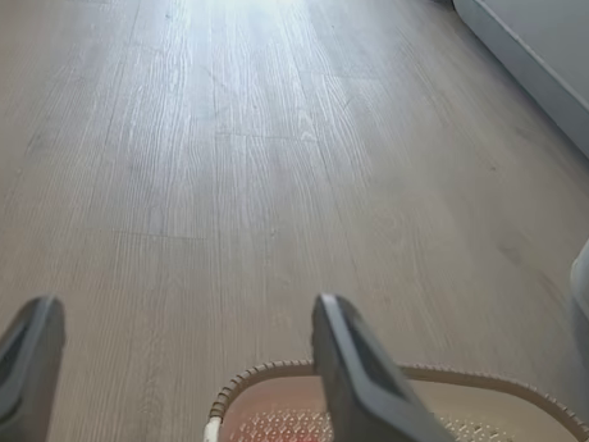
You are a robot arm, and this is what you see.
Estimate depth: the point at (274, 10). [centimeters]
It's roughly 169.6 centimeters from the lens.
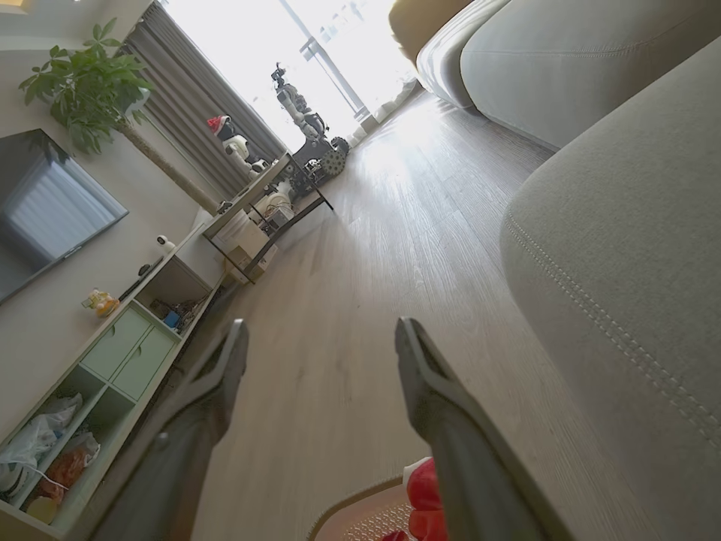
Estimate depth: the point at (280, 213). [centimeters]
It's roughly 300.1 centimeters from the lens.
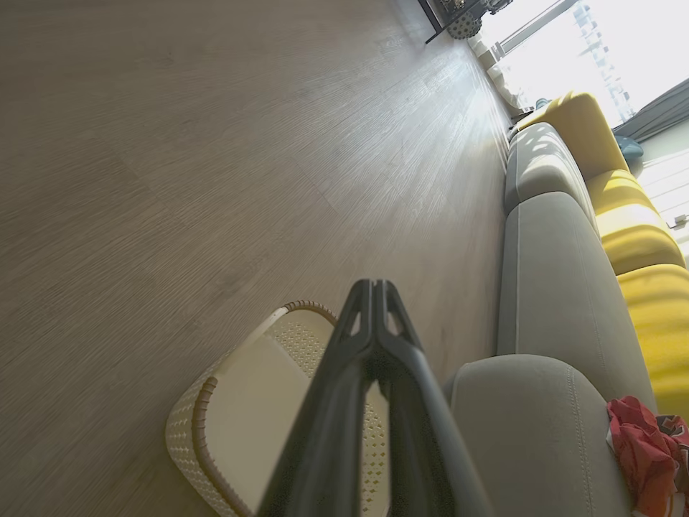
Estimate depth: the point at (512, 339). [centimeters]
It's roughly 104.6 centimeters from the lens.
